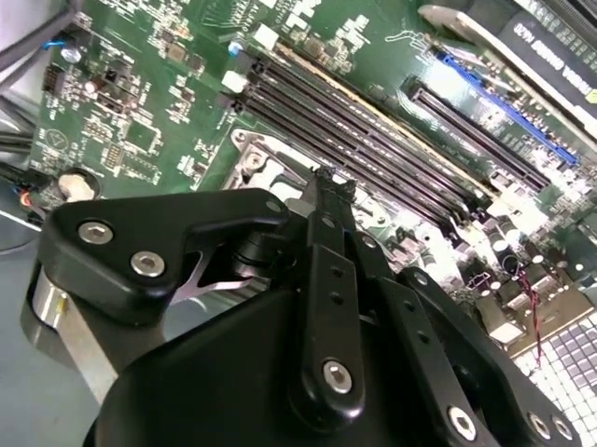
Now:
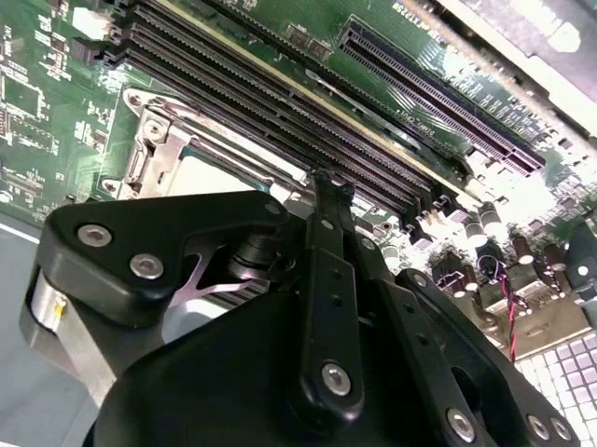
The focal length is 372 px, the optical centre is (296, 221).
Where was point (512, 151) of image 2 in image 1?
[528, 173]
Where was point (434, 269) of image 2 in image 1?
[463, 273]
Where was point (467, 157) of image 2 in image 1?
[492, 180]
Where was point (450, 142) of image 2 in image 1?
[480, 168]
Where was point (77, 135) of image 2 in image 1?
[180, 167]
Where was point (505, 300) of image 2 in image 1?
[522, 295]
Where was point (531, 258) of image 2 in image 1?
[541, 258]
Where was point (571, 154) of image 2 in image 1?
[565, 176]
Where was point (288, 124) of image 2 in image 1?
[362, 156]
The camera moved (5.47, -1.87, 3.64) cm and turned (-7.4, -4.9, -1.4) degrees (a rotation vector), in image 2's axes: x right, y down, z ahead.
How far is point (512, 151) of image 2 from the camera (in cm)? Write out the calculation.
In image 1: (528, 173)
Lens distortion: small
Corrected for the turn = (528, 173) rotated by (7.4, 4.9, 1.4) degrees = (583, 125)
Shift in x = 583 - 512 = 71 px
Pixels from centre = 583 - 296 = 287 px
Depth = (focal length * move right - pixels from centre * move ahead) / shift = (372 * 5.47 - 287 * 3.64) / 71 = (2034.84 - 1044.68) / 71 = 990.16 / 71 = 13.9 cm
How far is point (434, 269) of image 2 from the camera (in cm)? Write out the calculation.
In image 1: (463, 273)
Lens distortion: small
Corrected for the turn = (463, 273) rotated by (7.4, 4.9, 1.4) degrees = (500, 230)
Shift in x = 500 - 434 = 66 px
Pixels from centre = 500 - 296 = 204 px
Depth = (focal length * move right - pixels from centre * move ahead) / shift = (372 * 5.47 - 204 * 3.64) / 66 = (2034.84 - 742.56) / 66 = 1292.28 / 66 = 19.6 cm
